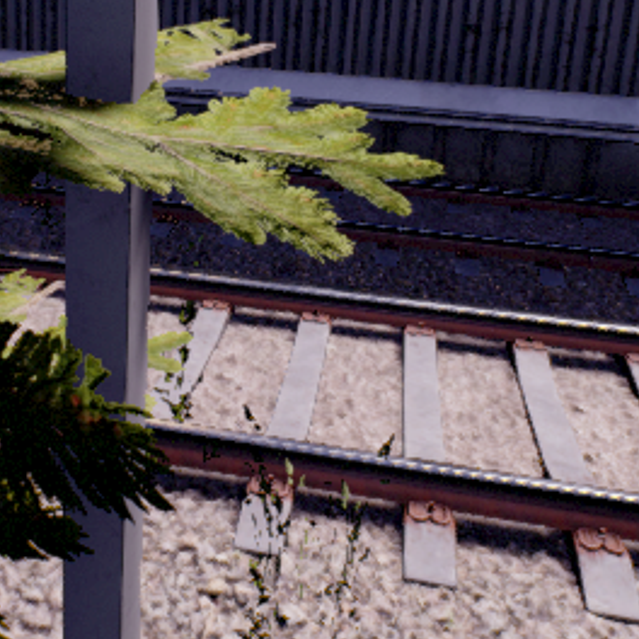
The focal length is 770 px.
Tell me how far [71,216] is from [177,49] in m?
0.59

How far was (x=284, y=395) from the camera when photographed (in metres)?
5.01

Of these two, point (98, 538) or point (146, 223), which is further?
point (98, 538)

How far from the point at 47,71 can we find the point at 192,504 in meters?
2.63

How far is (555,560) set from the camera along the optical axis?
3988 millimetres

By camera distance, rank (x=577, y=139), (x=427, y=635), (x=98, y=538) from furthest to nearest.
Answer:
(x=577, y=139)
(x=427, y=635)
(x=98, y=538)

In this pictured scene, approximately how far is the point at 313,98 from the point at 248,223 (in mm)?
6039

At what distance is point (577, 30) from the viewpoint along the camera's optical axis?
6878mm

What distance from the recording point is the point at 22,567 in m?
3.60

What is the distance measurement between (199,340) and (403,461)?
206cm

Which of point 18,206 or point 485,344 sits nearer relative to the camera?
point 485,344

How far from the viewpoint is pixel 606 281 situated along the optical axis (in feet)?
25.0

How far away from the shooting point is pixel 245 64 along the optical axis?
7.30 m

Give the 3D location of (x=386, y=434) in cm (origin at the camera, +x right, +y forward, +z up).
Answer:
(37, 483, -62)

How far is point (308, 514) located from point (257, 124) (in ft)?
8.75

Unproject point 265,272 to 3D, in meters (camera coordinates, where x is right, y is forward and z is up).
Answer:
(-0.53, 7.33, 0.49)

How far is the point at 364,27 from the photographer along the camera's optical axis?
23.1ft

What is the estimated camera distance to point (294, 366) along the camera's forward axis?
17.6ft

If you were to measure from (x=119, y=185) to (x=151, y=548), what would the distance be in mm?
2714

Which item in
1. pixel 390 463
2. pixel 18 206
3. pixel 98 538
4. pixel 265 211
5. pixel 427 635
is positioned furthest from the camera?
pixel 18 206

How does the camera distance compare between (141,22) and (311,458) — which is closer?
(141,22)

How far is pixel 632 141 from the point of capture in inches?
275

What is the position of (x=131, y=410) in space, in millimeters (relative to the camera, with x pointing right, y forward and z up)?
(-227, 949, -101)
